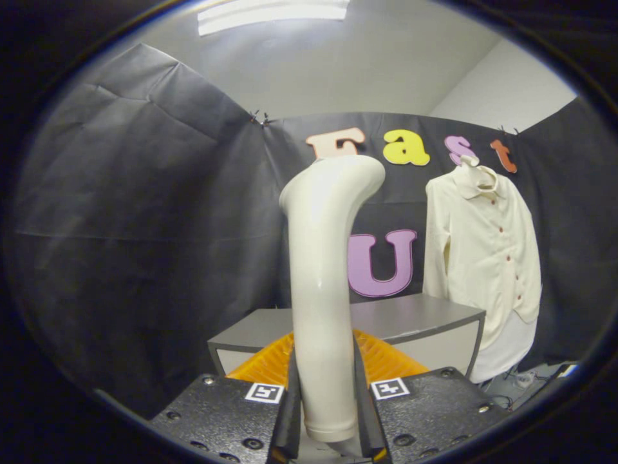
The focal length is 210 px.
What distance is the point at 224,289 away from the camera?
0.528 m

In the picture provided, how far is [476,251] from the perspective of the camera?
42.5 centimetres

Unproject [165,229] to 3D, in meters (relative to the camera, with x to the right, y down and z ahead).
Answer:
(-0.327, -0.011, 0.397)

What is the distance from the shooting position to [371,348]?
10.2cm

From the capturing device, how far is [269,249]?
691 millimetres

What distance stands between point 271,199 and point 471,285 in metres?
0.740

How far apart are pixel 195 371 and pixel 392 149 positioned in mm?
1191

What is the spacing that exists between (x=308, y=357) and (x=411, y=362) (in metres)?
0.055

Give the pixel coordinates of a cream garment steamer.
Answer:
(322, 277)

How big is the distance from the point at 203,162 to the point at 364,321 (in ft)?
2.091

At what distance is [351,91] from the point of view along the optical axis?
1716 mm

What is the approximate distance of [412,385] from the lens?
54mm

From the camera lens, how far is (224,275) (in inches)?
21.39

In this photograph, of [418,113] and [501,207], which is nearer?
[501,207]

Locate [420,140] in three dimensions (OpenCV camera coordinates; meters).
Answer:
(0.539, -0.530, 0.849)

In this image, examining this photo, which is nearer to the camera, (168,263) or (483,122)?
(168,263)

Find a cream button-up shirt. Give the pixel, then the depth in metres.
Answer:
[484, 251], 0.421 metres

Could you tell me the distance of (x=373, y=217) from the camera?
2.661 feet

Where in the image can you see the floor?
[522, 380]

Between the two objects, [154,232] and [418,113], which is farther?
[418,113]

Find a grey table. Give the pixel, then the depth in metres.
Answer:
(412,318), 0.347 metres
